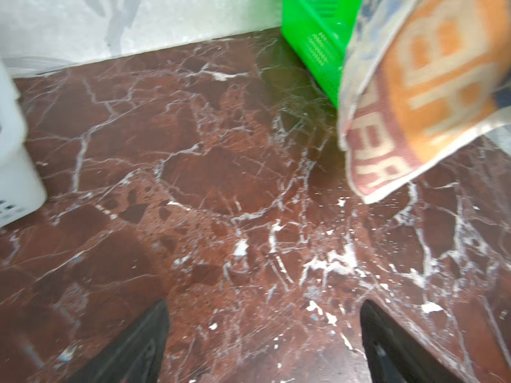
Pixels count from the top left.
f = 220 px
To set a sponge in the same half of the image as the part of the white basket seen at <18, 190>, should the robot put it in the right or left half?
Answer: left
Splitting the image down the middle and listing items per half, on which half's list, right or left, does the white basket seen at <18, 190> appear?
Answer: left
